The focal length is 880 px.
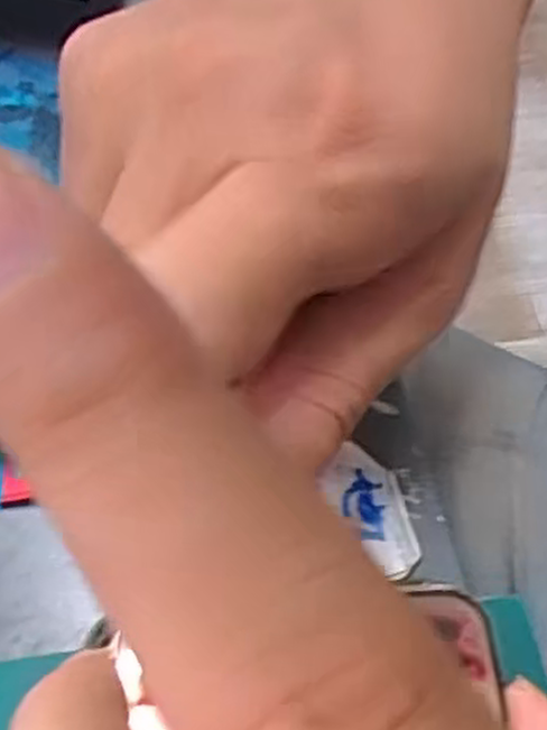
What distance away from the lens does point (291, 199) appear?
0.14 meters

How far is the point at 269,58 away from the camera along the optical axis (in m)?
0.14

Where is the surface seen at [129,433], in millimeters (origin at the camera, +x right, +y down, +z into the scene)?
(-10, 5, 63)

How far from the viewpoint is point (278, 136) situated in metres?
0.14

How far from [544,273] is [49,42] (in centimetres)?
102.8

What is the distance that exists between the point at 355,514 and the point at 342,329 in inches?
2.34

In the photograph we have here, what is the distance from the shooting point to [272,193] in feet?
0.44

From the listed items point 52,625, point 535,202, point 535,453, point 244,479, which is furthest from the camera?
point 535,202

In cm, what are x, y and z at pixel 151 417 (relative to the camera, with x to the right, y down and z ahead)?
(-0.9, 0.4, 6.4)

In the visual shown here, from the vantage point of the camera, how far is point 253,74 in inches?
5.54

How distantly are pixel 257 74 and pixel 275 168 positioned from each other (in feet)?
0.06

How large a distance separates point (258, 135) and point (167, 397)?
82 mm

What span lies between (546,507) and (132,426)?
1.381 feet

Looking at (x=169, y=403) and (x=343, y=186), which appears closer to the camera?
(x=169, y=403)

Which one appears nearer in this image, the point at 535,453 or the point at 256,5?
the point at 256,5

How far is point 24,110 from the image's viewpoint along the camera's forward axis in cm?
27.2

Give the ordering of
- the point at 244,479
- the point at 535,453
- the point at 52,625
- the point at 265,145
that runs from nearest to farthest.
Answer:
the point at 244,479
the point at 265,145
the point at 52,625
the point at 535,453

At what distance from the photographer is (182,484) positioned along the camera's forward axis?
0.06 m

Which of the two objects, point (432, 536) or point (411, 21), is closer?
point (411, 21)

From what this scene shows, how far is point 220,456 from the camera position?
0.06 m

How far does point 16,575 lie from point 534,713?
10.9cm

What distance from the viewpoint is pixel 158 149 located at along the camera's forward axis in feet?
0.47

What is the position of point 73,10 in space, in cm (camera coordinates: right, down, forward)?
(-6.2, -11.0, 27.5)
